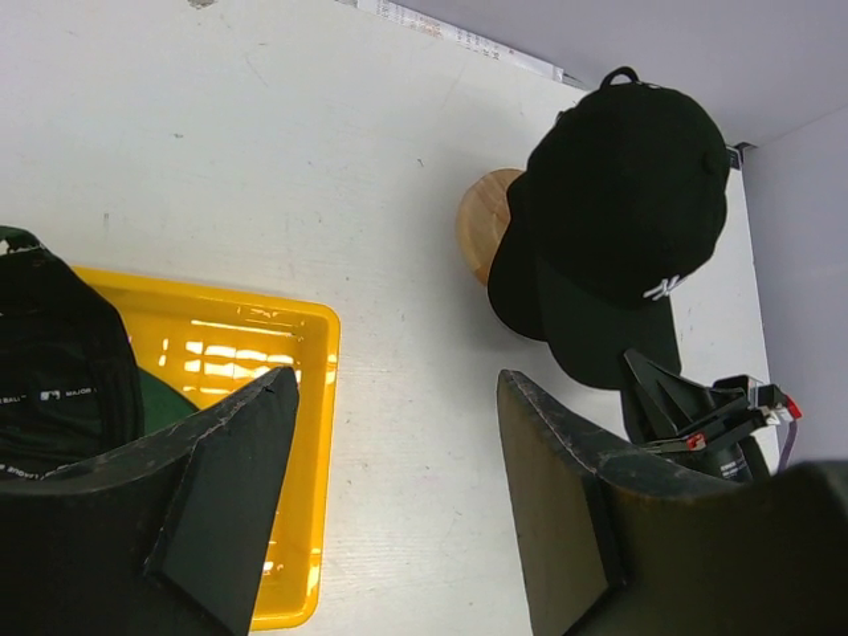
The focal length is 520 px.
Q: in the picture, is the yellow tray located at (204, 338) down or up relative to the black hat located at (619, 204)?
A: down
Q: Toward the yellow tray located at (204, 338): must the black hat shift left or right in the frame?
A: left
